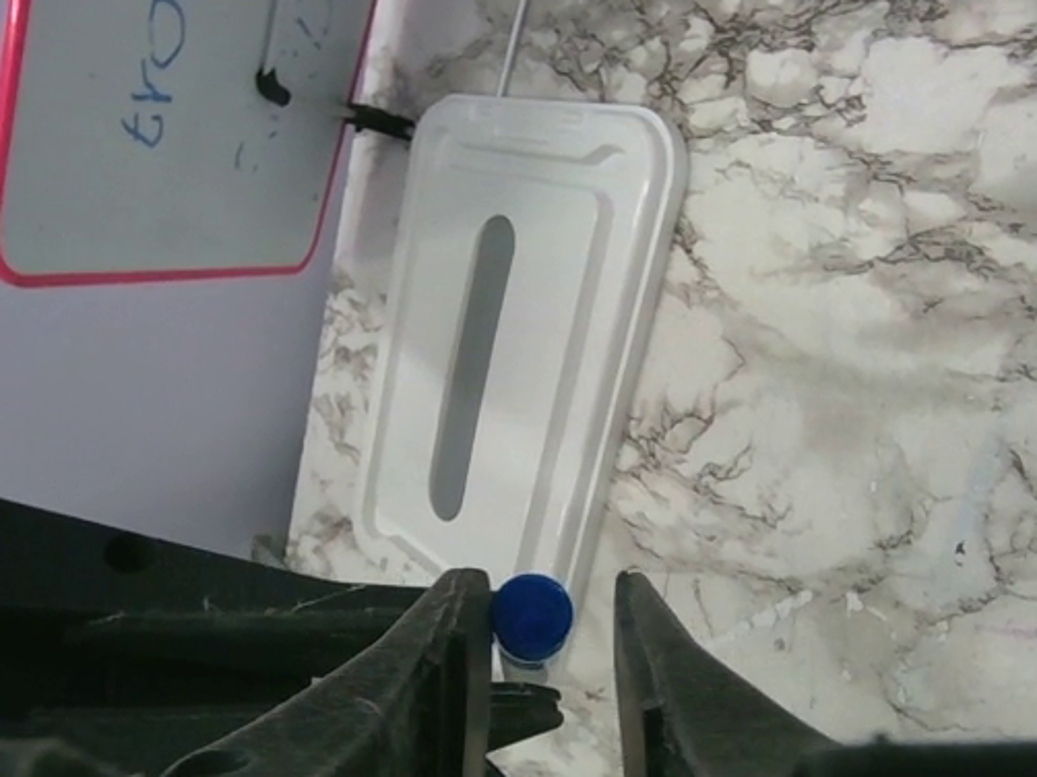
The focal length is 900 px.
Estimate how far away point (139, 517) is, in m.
0.68
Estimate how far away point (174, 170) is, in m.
0.43
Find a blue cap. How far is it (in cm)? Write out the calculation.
Position in the image: (531, 604)
Edge pixels: (531, 575), (531, 664)
Apparent span = 664 - 575 = 89 px
True span: about 1.4 cm
Depth = focal length * true span / apparent span = 900 * 1.4 / 89 = 14.2 cm
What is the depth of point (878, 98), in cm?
33.1
